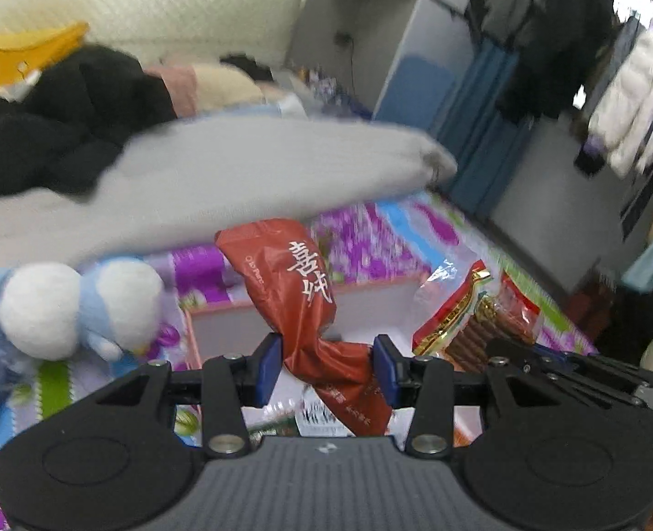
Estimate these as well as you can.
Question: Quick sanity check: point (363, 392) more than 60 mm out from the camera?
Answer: yes

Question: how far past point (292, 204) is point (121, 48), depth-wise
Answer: approximately 496 mm

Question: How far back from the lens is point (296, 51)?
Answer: approximately 1711 mm

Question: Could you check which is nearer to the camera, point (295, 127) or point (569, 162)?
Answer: point (295, 127)

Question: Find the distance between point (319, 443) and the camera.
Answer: approximately 61 mm

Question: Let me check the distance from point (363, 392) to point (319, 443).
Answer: approximately 85 mm

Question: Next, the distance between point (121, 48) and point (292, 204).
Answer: approximately 1348 mm

